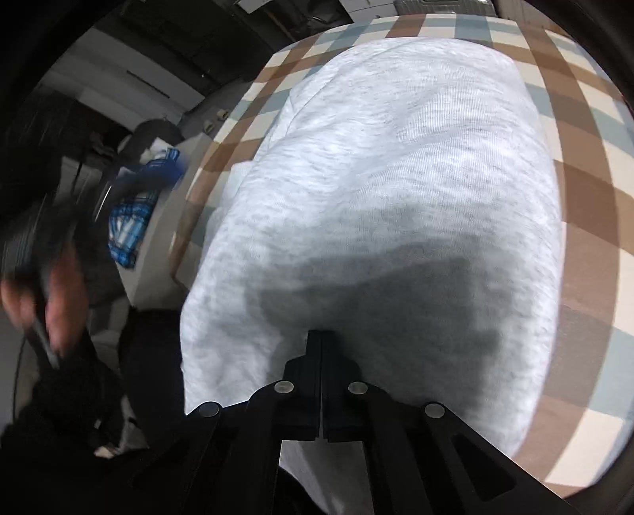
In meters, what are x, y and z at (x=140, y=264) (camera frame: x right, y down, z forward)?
(-0.332, -0.018, 0.362)

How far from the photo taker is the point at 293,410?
67 millimetres

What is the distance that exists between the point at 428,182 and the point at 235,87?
2333 millimetres

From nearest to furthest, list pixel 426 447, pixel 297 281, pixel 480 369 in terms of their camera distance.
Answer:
1. pixel 426 447
2. pixel 480 369
3. pixel 297 281

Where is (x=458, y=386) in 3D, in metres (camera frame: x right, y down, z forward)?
(0.053, 0.043, 0.077)

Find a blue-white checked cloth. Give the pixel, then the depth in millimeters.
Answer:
(131,221), 370 millimeters

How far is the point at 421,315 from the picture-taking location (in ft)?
0.304

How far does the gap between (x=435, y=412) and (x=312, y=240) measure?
9.5 cm

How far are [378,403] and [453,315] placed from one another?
4.5cm

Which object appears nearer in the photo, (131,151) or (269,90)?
(269,90)

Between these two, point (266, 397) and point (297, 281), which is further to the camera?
point (297, 281)

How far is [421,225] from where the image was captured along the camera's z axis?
95 mm

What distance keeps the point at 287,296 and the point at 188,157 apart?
406 millimetres

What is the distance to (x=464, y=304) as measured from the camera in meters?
0.083

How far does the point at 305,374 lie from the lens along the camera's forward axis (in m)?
0.085

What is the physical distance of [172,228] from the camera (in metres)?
0.371

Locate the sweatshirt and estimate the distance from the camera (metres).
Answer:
(416, 178), 0.098 metres

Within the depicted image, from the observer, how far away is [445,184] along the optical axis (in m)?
0.091

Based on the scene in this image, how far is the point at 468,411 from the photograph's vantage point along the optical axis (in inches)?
2.81

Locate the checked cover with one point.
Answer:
(586,190)
